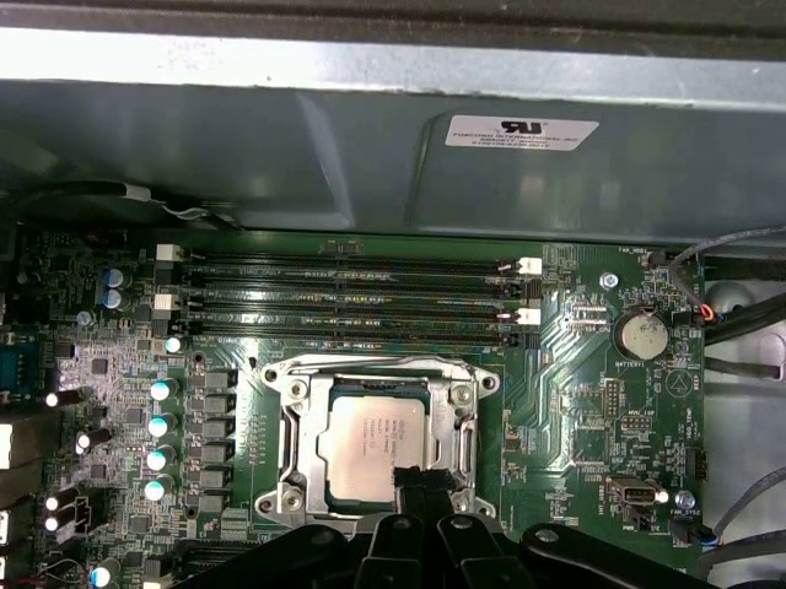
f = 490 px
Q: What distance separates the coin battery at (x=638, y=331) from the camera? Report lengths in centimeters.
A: 20.7 centimeters
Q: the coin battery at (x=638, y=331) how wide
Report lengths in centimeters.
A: 2.3 centimeters
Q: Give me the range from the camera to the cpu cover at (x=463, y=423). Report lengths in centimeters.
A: 20.4 centimeters
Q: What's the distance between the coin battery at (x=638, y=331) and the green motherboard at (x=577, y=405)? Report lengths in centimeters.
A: 4.1 centimeters
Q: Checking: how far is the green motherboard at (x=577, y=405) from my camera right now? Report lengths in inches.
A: 8.3 inches
